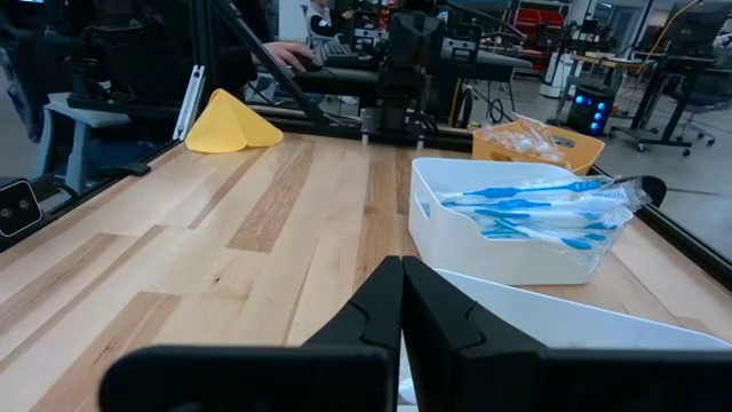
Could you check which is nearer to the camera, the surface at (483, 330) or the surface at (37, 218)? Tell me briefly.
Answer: Closer: the surface at (483, 330)
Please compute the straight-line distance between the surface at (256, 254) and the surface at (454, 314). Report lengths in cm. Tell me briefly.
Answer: Around 32.9 cm, point to point.
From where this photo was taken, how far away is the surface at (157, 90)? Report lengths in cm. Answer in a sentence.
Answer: That's 76.4 cm.
